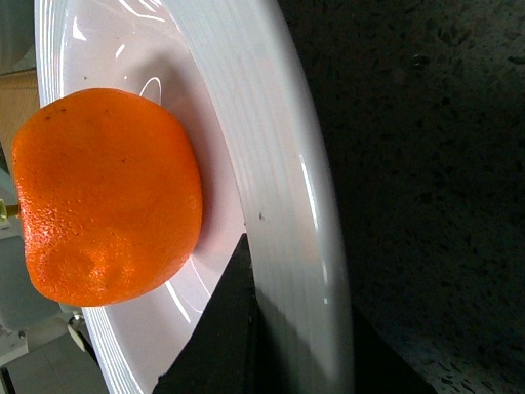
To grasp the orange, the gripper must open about 5.6 cm.
